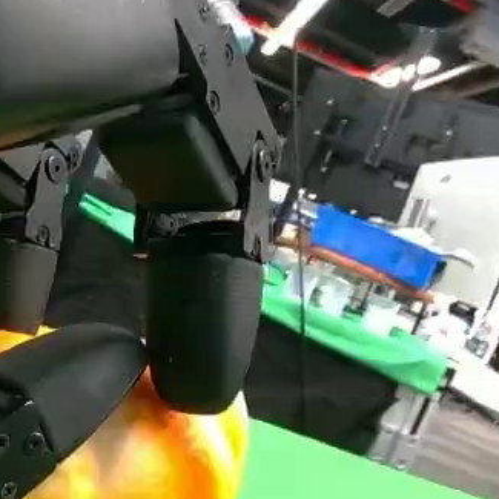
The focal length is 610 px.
Would the blue bin @ (383, 244) make it through a 1 in-wide passage?
(1) No (2) Yes
=> (1) No
If you measured the blue bin @ (383, 244) with a tape, what would you get along its longest side?
(1) 9 in (2) 5 in
=> (1) 9 in
distance camera the blue bin @ (383, 244)
(1) 88 in (2) 43 in
=> (2) 43 in
